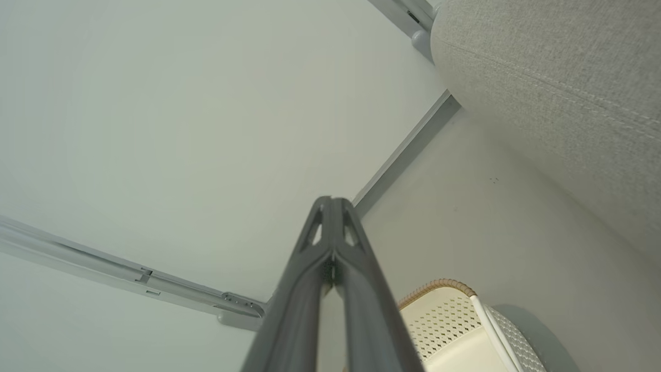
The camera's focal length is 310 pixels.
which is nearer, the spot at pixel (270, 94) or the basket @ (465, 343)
Closer: the basket @ (465, 343)
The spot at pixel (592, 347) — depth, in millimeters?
Roughly 379 mm from the viewpoint.
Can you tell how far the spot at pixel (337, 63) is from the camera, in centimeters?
Maybe 67.7 cm.
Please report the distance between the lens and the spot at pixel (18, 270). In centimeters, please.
Estimated at 62.9 cm.
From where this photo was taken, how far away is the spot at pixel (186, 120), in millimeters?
Maybe 715 mm.
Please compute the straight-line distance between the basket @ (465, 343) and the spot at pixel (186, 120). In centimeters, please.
Roughly 72.9 cm in a straight line.
